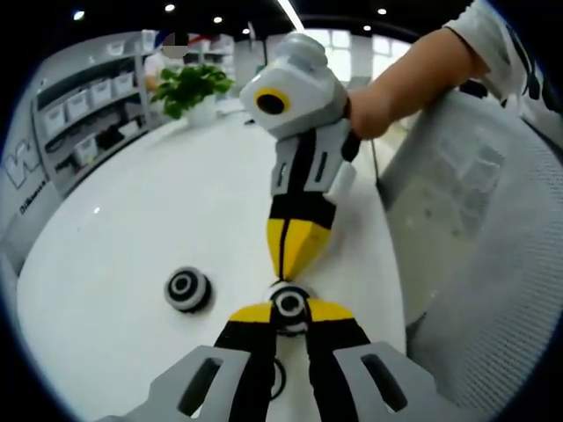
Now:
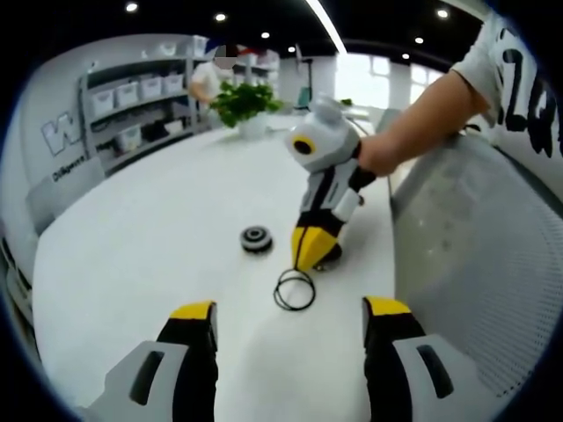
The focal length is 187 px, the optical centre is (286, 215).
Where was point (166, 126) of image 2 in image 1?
[121, 129]
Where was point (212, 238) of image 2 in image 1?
[140, 285]
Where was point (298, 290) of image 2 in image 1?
hidden
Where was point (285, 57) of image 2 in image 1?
[240, 40]
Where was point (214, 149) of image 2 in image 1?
[159, 146]
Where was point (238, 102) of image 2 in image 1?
[182, 88]
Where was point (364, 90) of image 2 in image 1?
hidden
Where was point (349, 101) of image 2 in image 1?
hidden
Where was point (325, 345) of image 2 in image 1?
out of view
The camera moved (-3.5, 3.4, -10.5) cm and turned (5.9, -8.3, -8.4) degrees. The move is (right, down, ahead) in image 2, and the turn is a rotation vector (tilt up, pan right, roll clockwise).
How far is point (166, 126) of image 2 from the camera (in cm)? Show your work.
In image 1: (121, 129)
Lens distortion: too large to triangulate
Depth ≈ 190.2 cm
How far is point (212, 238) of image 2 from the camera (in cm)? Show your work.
In image 1: (140, 285)
Lens distortion: too large to triangulate
Depth ≈ 26.7 cm
